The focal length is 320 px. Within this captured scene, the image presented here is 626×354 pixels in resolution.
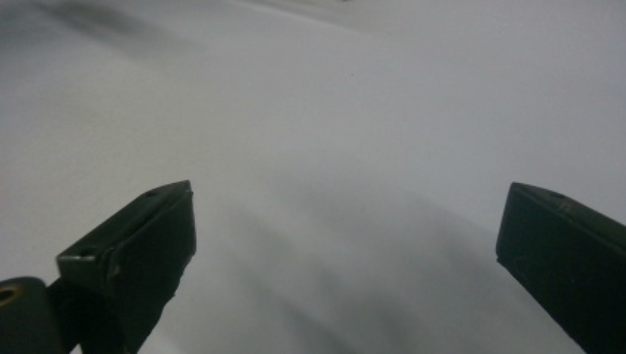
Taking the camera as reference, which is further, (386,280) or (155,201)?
(386,280)

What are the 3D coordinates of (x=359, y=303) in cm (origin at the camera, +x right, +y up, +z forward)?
(1.9, -5.1, 13.0)

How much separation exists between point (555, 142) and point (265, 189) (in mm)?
156

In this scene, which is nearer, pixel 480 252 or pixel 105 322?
pixel 105 322

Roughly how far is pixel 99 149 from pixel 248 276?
131 millimetres

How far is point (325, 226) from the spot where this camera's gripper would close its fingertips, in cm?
4.3

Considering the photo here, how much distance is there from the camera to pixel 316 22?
262mm

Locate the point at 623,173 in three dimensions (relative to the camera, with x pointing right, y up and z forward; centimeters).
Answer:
(15.1, 0.2, 15.5)

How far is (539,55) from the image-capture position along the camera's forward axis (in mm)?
214

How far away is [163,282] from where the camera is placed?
0.070 meters

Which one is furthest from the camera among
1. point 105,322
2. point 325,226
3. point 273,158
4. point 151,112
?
point 151,112

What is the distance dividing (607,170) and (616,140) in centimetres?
2.3

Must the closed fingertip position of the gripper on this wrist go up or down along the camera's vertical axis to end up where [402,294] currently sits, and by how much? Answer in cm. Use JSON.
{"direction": "down", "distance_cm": 4.1}

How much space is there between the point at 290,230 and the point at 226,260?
1.25 inches

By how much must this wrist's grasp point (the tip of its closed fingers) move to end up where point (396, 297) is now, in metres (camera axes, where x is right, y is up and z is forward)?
(0.025, -0.043, 0.018)

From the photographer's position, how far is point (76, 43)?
275 millimetres

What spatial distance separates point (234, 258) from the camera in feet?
0.479

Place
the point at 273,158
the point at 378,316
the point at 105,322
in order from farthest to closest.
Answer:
the point at 273,158 > the point at 378,316 > the point at 105,322

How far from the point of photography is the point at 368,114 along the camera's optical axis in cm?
19.4

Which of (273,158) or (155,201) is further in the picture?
(273,158)

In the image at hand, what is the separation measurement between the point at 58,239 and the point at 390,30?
0.830 feet

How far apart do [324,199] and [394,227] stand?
1.44 inches

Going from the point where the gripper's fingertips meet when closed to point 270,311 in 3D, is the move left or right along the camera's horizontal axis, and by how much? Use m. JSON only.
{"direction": "left", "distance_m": 0.026}

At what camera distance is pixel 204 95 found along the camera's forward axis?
8.58 inches

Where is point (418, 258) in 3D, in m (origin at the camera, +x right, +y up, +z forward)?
(0.046, -0.036, 0.139)

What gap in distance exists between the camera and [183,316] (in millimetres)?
132

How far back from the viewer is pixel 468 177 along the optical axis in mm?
161
